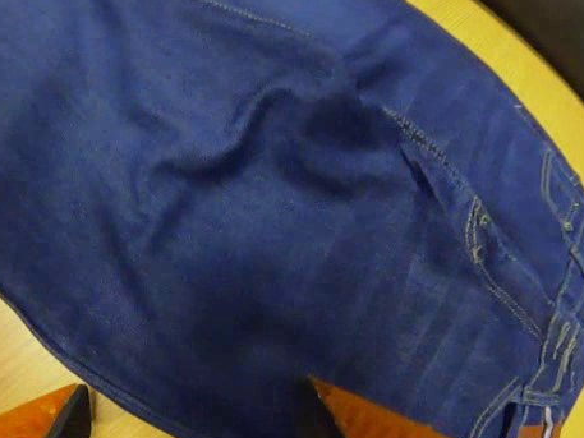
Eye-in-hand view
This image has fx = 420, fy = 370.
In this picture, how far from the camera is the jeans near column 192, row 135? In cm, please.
Around 17.0 centimetres
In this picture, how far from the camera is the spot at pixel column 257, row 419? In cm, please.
Around 14.5 centimetres
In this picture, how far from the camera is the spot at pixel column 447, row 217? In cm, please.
Around 20.1 centimetres
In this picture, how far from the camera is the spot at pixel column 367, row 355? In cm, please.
Around 16.4 centimetres
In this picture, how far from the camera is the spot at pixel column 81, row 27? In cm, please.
Around 17.3 centimetres
